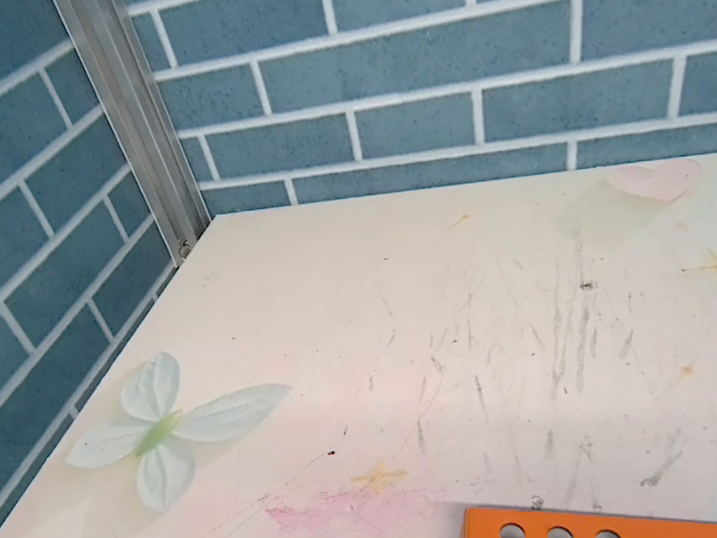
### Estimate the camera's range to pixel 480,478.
Close to 22.3 cm.

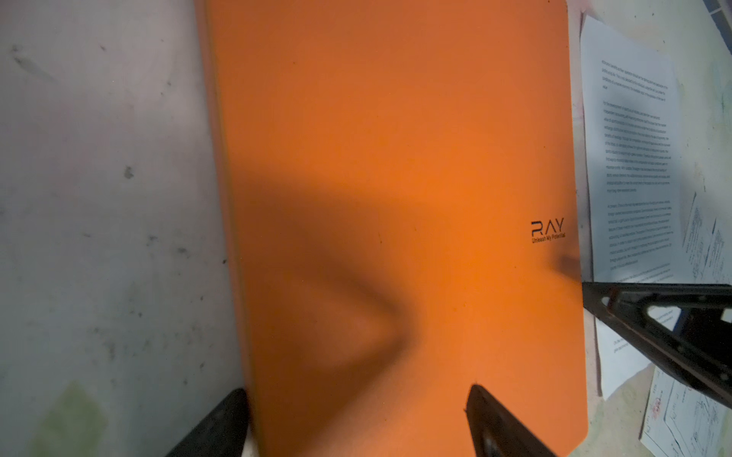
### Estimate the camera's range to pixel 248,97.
Close to 8.5 cm.

